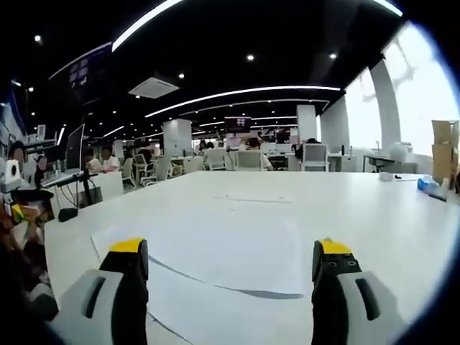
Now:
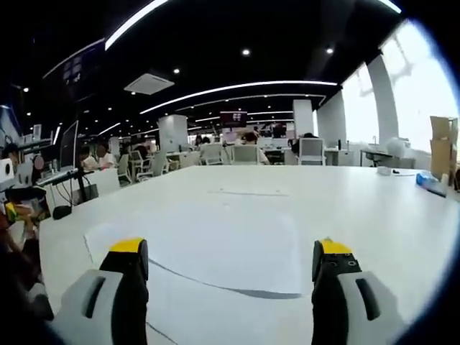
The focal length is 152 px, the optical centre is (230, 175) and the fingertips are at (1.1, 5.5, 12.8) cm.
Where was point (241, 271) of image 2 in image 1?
[245, 273]
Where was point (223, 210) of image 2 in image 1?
[227, 215]
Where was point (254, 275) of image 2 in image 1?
[257, 277]
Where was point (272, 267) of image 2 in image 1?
[275, 269]
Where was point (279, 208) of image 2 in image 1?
[283, 214]
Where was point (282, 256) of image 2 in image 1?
[284, 259]
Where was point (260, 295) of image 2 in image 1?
[262, 295]
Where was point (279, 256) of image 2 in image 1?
[282, 258]
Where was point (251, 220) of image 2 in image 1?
[255, 225]
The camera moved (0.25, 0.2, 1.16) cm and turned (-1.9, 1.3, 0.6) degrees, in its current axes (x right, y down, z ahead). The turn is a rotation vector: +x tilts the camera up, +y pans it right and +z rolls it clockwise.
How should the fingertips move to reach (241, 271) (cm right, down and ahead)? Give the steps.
Match in image 1: (245, 273)
Lens distortion: too large to triangulate
Estimated depth ≈ 17.9 cm
Right of the camera ≈ 1.6 cm
Down from the camera ≈ 13.4 cm
Offset = (right, down, depth) − fingertips = (1.6, 13.4, 17.9) − (1.1, 5.5, 12.8) = (0.5, 7.9, 5.1) cm
Between the fingers? no
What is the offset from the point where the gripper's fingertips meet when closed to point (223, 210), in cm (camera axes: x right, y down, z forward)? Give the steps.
Match in image 1: (227, 215)
Lens distortion: small
Without the rotation = (227, 215) rotated by (1.9, -1.3, -0.6) degrees = (224, 210)
Shift in x = 224 − 223 = 1 px, too small to triangulate
Estimated depth ≈ 38.5 cm
Right of the camera ≈ -1.7 cm
Down from the camera ≈ 9.0 cm
Offset = (right, down, depth) − fingertips = (-1.7, 9.0, 38.5) − (1.1, 5.5, 12.8) = (-2.8, 3.5, 25.7) cm
Between the fingers? no
